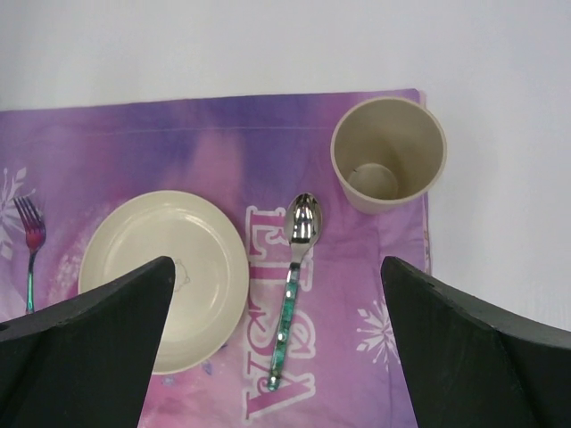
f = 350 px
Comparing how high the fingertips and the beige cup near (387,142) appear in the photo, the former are lower.
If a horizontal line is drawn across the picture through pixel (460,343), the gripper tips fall above it.
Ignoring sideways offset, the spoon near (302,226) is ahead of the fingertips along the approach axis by 16 cm.
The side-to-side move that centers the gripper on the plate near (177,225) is 12 cm left.
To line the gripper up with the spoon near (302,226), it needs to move 2 cm right.
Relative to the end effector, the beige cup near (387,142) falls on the right.
